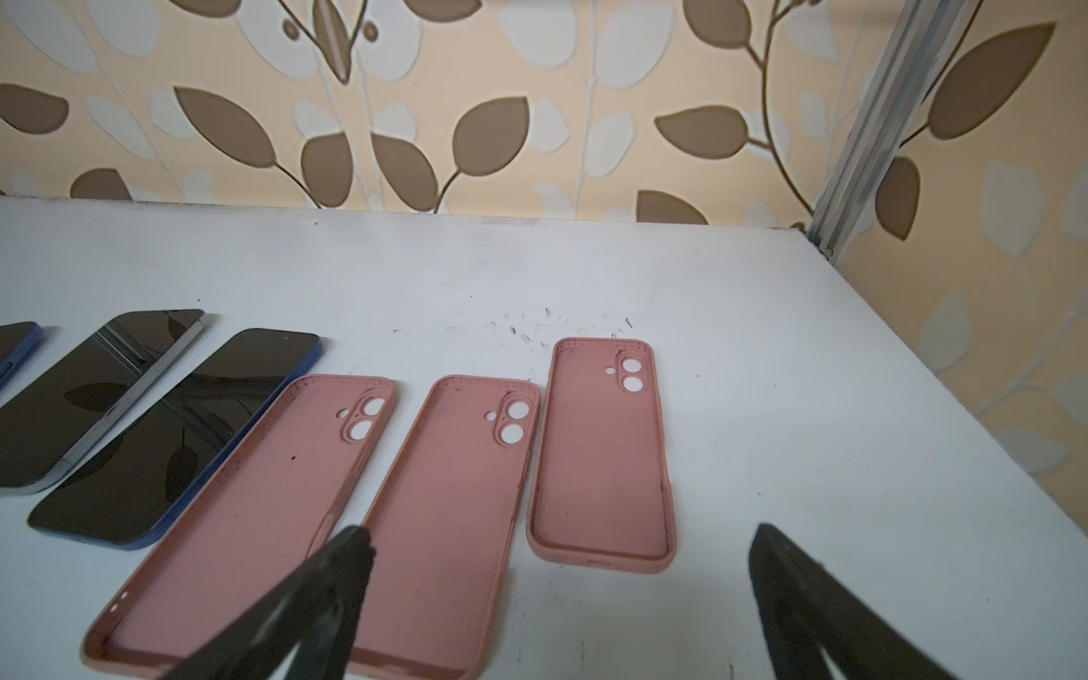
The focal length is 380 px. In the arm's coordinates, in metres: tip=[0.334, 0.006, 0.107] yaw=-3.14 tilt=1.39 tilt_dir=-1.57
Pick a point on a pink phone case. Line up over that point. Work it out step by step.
Pink phone case: at (443, 511)
Spot straight below the gripper: (545, 673)
Offset right in the picture ≈ -0.055 m
Offset up in the picture ≈ 0.061 m
Picture right, in the arm's axes = (cos(yaw), sin(yaw)) = (cos(-3.14), sin(-3.14)) = (-1.000, -0.002)
Picture up, in the arm's axes = (-sin(yaw), cos(yaw)) = (0.002, -1.000)
Move = offset right * picture right + offset up * picture up = -0.055 * (-1.000, -0.002) + 0.061 * (0.002, -1.000) = (0.055, -0.061) m
Target = tip + move = (0.334, 0.006) + (0.055, -0.061) = (0.389, -0.055) m
Distance to move = sqrt(0.055^2 + (-0.061)^2) = 0.082 m
Lined up already (within 0.02 m)? 0.082 >= 0.02, so no
